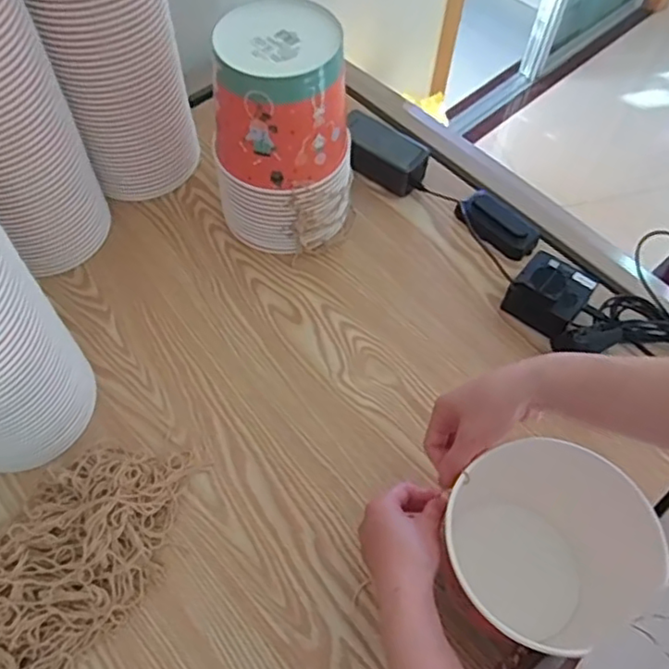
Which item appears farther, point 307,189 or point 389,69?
point 389,69

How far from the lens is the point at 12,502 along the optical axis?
23.57 inches

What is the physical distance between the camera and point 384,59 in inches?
60.17

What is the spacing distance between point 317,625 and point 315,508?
0.358ft

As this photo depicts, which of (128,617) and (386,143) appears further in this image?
(386,143)

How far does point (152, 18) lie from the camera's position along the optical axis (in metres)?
0.675

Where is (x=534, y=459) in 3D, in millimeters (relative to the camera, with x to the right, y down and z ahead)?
(199, 126, 623)

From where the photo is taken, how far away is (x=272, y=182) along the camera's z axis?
0.680 meters

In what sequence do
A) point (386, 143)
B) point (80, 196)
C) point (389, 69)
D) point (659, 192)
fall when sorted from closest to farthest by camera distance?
point (80, 196), point (386, 143), point (389, 69), point (659, 192)

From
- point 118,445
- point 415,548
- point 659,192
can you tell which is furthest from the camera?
point 659,192

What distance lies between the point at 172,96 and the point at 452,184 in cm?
38.0

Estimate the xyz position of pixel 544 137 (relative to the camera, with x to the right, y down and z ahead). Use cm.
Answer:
(66.5, -62.7, 203.7)

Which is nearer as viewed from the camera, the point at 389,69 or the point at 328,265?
the point at 328,265

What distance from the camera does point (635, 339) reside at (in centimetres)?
72.3

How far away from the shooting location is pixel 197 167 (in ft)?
2.795

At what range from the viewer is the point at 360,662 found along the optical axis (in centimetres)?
54.2

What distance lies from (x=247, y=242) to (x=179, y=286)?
10.5 centimetres

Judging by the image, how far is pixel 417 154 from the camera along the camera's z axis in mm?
812

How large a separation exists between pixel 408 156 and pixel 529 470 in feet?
1.380

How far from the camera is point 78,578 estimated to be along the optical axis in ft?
1.730

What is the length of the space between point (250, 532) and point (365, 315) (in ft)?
0.948

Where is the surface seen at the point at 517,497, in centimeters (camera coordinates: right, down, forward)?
(18.0, 16.2, 61.4)

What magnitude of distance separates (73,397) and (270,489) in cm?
22.1
